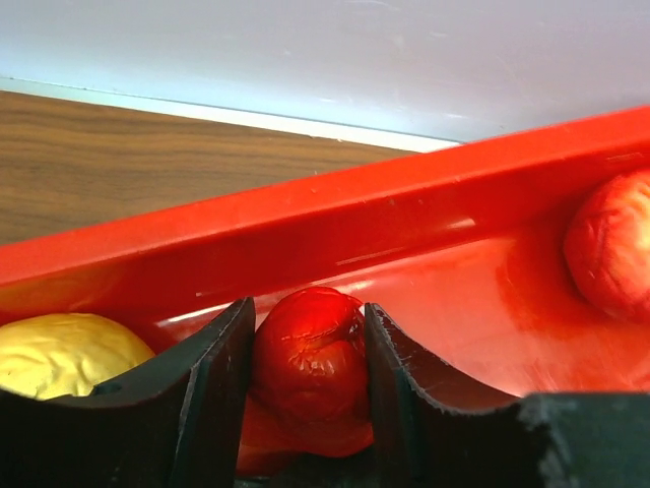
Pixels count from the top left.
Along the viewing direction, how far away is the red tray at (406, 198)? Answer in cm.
Approx. 13.3 cm.
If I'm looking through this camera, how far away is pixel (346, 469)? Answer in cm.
Approx. 13.8 cm.
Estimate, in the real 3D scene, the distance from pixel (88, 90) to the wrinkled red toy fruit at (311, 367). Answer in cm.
Approx. 22.2 cm.
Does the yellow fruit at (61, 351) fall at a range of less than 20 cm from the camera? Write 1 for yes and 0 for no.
1
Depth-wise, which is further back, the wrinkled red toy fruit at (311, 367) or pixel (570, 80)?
Pixel (570, 80).
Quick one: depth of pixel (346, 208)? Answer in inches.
Approx. 5.1 in.
